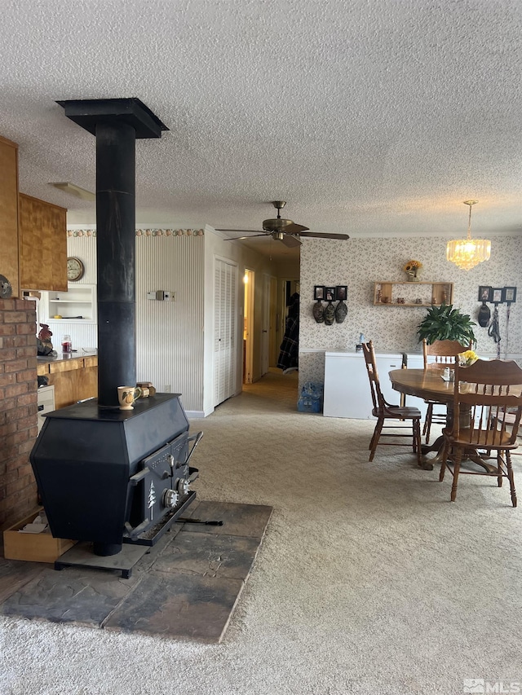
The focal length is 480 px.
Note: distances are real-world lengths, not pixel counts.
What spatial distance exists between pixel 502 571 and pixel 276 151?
2.73 m

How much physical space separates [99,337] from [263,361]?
7.29 metres

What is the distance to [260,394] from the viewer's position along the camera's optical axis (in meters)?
7.55

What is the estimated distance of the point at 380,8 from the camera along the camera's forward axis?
156 cm

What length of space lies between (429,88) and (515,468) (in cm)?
335

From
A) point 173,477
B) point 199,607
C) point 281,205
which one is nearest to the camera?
point 199,607

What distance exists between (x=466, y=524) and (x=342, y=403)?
294cm

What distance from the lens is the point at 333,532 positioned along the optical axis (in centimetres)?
292

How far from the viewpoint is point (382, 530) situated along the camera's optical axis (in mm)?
2953

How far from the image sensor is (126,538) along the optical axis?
230 cm

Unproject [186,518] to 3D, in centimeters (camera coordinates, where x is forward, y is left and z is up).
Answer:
(302, 47, -107)

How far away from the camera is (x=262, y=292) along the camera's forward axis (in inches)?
362

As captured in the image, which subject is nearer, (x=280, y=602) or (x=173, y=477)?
(x=280, y=602)

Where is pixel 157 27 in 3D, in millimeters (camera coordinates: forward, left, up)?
(1692, 365, 1124)

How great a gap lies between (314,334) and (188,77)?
4633 mm

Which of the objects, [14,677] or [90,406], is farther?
[90,406]

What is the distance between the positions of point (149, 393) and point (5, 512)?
1129 mm

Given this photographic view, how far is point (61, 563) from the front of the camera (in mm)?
2443

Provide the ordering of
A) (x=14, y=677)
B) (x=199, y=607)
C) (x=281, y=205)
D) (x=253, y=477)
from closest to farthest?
(x=14, y=677) → (x=199, y=607) → (x=253, y=477) → (x=281, y=205)

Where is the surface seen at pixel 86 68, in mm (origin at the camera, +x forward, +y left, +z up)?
(2010, 725, 1162)

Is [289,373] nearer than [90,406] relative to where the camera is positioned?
No

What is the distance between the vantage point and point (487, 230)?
5.90m

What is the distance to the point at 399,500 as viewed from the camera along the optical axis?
3.43m
